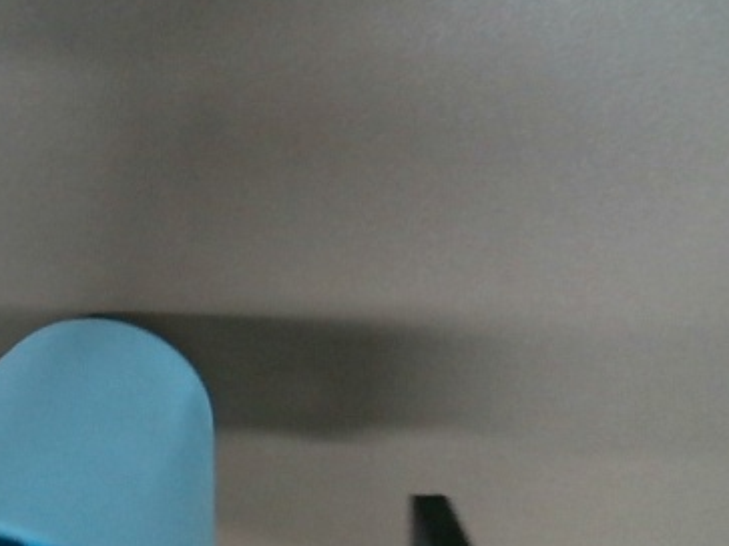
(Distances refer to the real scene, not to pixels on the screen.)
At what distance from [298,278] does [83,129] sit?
6.1 centimetres

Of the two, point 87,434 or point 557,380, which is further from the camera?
point 557,380

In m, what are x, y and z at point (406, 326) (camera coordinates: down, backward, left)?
(0.013, -0.194, -0.010)

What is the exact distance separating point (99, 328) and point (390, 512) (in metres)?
0.10

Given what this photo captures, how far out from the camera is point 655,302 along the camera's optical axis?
19.5cm

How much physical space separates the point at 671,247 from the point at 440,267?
0.05 m

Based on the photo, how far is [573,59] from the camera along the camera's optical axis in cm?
16.9

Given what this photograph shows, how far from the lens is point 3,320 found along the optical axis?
18.8cm

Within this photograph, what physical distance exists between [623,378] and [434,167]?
74 millimetres

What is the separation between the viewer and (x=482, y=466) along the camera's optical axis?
21.4 cm

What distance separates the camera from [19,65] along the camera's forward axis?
6.36 inches

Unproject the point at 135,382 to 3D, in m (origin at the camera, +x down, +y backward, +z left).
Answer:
(0.024, -0.168, 0.050)

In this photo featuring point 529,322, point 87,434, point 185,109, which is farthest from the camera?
point 529,322

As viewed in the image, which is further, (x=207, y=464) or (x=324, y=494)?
(x=324, y=494)

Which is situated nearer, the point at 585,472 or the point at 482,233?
the point at 482,233

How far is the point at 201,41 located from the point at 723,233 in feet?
0.41

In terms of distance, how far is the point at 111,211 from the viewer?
0.18 metres

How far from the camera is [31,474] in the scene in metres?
0.13

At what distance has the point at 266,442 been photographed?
0.21 metres

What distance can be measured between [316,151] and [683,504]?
0.457 ft

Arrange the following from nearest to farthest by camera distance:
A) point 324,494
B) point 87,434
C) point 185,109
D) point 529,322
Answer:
point 87,434
point 185,109
point 529,322
point 324,494

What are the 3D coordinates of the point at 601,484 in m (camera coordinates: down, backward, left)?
(0.056, -0.218, -0.062)

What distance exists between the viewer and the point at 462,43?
0.17 m
